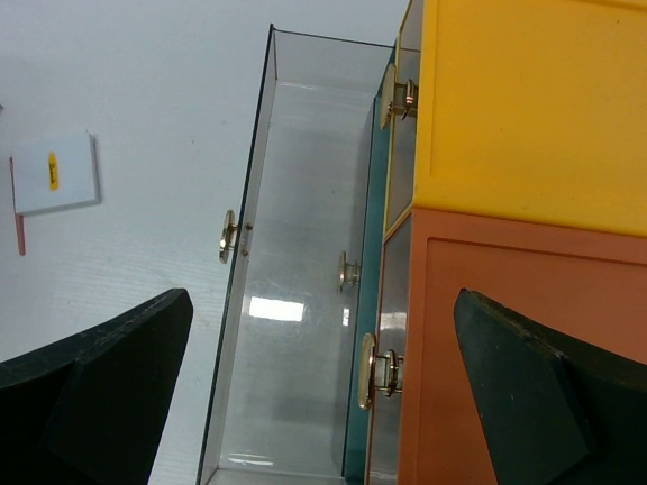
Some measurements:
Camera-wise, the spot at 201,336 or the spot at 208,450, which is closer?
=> The spot at 208,450.
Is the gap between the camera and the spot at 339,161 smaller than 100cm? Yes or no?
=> Yes.
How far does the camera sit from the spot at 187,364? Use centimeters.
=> 41.1cm.
